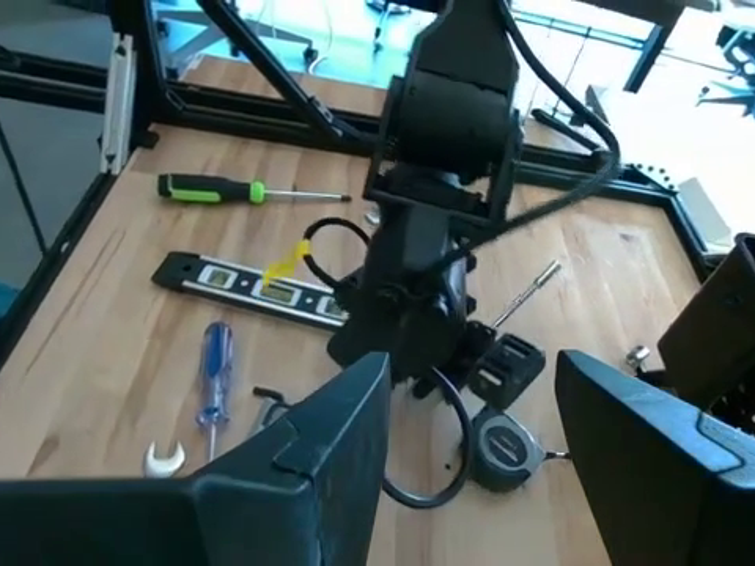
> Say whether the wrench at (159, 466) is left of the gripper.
yes
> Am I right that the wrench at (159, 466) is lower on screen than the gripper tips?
Yes.
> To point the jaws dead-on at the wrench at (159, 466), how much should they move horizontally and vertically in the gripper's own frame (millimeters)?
You'd move 212 mm left and 203 mm down.
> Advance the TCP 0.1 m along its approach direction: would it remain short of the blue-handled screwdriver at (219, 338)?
yes
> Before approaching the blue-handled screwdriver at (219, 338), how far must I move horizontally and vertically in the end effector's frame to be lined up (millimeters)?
Go 191 mm left and 140 mm down.
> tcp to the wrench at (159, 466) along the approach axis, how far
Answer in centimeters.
Roughly 20.9 cm.
